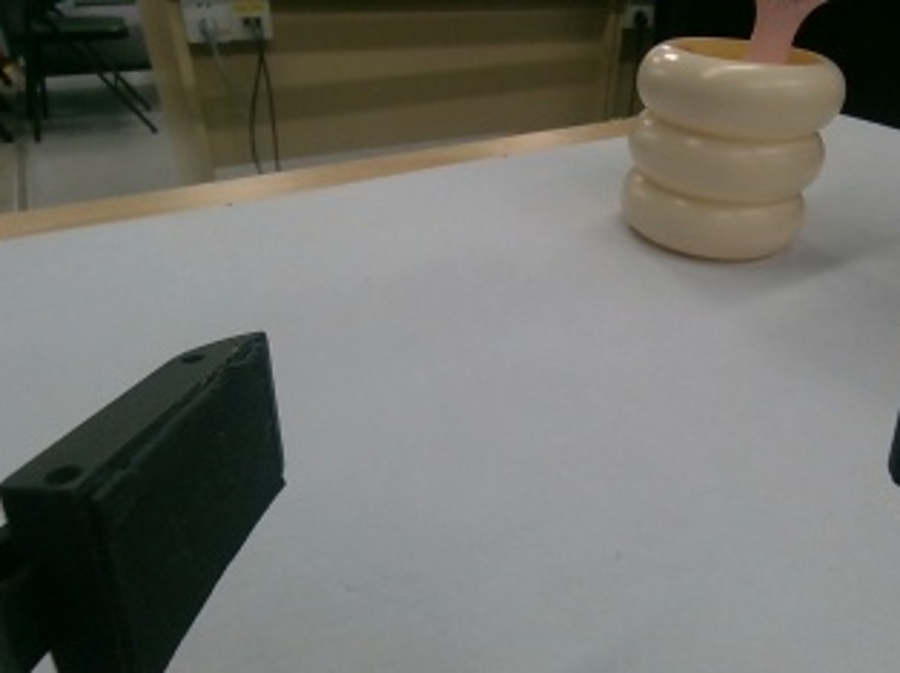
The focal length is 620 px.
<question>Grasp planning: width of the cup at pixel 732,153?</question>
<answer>9.9 centimetres</answer>
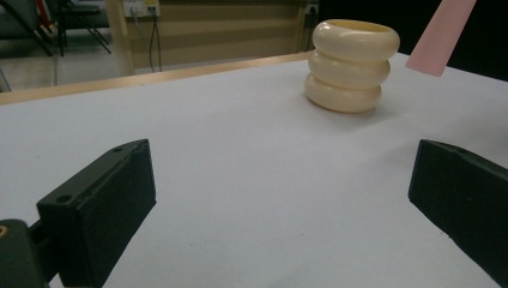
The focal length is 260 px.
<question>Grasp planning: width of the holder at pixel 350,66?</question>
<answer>9.8 centimetres</answer>
